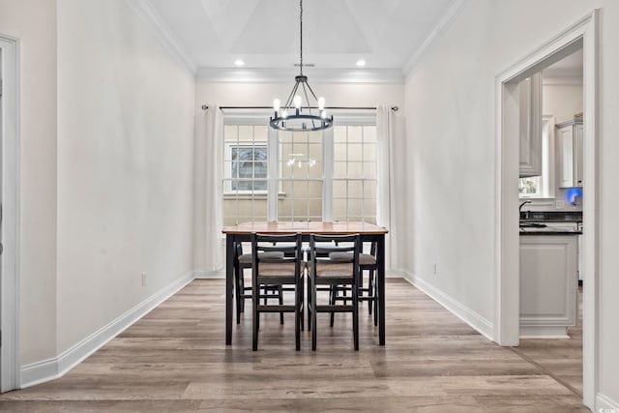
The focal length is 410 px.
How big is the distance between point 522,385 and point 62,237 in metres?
3.04

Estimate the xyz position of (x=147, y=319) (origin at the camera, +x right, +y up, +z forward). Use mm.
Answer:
(-1548, -1081, 3939)

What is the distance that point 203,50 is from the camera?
211 inches

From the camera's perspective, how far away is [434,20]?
176 inches

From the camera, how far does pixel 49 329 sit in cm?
258

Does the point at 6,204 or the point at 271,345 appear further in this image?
the point at 271,345

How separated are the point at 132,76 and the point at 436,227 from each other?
3528 millimetres

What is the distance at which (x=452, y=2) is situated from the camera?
13.3ft

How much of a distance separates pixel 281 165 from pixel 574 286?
4.13 meters

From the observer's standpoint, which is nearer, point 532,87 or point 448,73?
point 532,87

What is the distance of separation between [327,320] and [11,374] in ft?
7.96

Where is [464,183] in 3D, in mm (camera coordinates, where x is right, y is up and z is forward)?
(1470, 220, 3906)

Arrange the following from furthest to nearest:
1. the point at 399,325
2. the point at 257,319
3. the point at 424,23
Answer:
the point at 424,23
the point at 399,325
the point at 257,319

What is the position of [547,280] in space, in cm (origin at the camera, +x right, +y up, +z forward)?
(194, -61, 336)

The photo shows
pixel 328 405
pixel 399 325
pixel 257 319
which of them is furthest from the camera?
pixel 399 325

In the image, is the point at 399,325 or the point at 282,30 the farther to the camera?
the point at 282,30

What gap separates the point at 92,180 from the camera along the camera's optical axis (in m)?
3.02

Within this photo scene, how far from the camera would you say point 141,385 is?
2533 mm

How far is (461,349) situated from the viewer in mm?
3158

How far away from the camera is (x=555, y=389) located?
2482mm

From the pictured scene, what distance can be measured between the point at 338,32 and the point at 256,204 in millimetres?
2708

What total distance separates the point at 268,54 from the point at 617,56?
4.22 metres

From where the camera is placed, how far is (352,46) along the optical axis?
5418 mm
